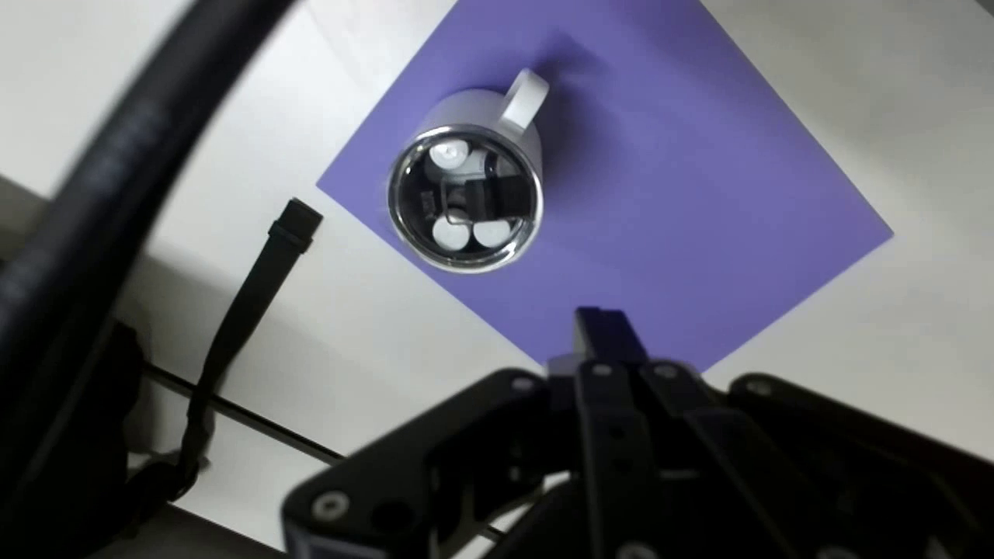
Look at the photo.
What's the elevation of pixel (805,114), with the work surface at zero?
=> 0.0 inches
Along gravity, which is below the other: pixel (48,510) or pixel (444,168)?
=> pixel (444,168)
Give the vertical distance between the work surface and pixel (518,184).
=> 3.6 inches
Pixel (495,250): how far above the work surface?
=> 3.7 inches
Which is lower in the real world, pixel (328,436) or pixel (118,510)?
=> pixel (328,436)
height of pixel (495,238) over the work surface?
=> 3.6 inches
